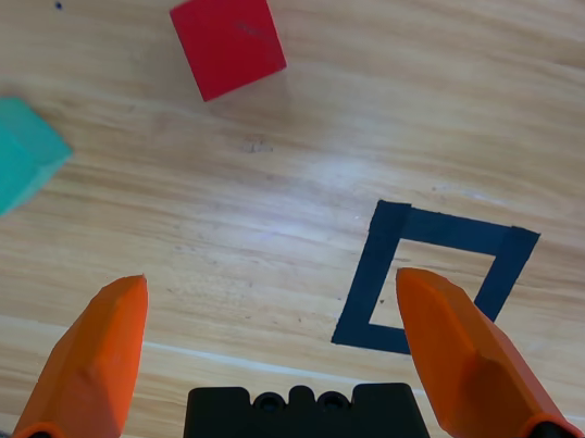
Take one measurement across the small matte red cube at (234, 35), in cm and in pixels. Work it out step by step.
Physical span ≈ 3.9 cm
Edges: (186, 55), (272, 21)
Span in the image = √((272 − 186)² + (55 − 21)²) = 92 px
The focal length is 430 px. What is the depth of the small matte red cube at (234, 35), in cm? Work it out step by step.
Depth = focal length × physical span / span in the image = 430 × 3.9 / 92 = 18.2 cm
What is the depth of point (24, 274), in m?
0.278
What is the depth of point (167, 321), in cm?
29.0
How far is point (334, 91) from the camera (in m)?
0.227
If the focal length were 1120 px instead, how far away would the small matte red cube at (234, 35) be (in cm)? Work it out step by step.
Depth = focal length × physical span / span in the image = 1120 × 3.9 / 92 = 47.5 cm
